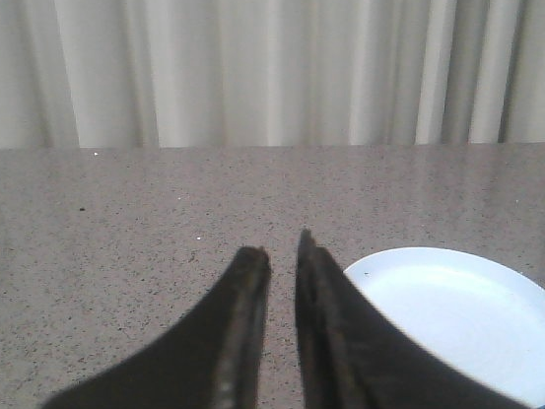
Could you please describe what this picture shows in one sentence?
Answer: An empty white plate rests on a speckled grey-brown surface in front of a pale, pleated curtain, with blurred dark gripper fingers in the foreground.
Let me know the depth of the plate at (468, 321). Measure in centimeters.
Answer: 40.0cm
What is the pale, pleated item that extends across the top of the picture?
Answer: A curtain
Checking: how far is the surface at (263, 277) from my camera right now? Measure in centimeters.
Answer: 10.5cm
The surface at (22, 246) is how far from the camera? Measure in centimeters.
Answer: 52.6cm
How far is the plate at (468, 321) located from the surface at (12, 401)? Measure in centimeters.
Answer: 34.3cm
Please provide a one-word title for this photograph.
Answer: Plate
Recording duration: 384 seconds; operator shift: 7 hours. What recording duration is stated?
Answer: 384 seconds
